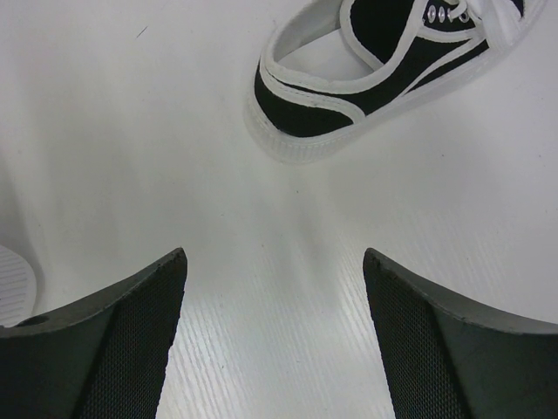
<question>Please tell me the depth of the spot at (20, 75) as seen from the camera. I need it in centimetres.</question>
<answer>27.9 cm</answer>
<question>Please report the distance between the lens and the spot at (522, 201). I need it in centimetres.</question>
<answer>25.1 cm</answer>
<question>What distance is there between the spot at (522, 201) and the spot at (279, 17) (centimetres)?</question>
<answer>23.6 cm</answer>
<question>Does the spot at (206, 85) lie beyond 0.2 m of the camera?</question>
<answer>yes</answer>
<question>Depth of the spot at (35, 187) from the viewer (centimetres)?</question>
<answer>26.6 cm</answer>
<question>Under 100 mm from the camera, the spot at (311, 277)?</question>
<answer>no</answer>
